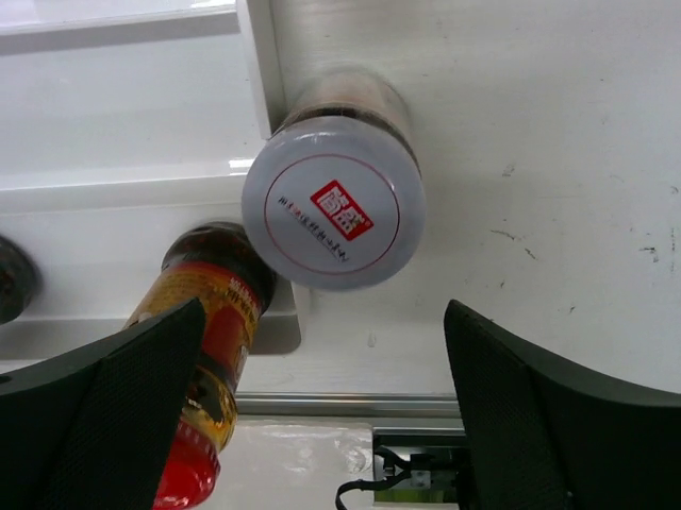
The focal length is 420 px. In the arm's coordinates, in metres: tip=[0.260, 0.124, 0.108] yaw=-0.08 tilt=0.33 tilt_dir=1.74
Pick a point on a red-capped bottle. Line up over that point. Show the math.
Red-capped bottle: at (208, 360)
Spot straight below the gripper: (325, 297)
Offset right in the image ~ -0.048 m
Offset up in the image ~ -0.031 m
Image right, in the arm's axes = (cos(yaw), sin(yaw)) = (cos(-0.08), sin(-0.08)) = (0.997, -0.080)
Image up, in the arm's axes = (-sin(yaw), cos(yaw)) = (0.080, 0.997)
Move = offset right * image right + offset up * image up = -0.048 * (0.997, -0.080) + (-0.031) * (0.080, 0.997) = (-0.050, -0.027) m
New position = tip + move = (0.260, 0.124) + (-0.050, -0.027) = (0.210, 0.097) m
Distance to move = sqrt((-0.050)**2 + (-0.027)**2) = 0.057 m
Lined up before moving (within 0.02 m)? 0.057 >= 0.02, so no
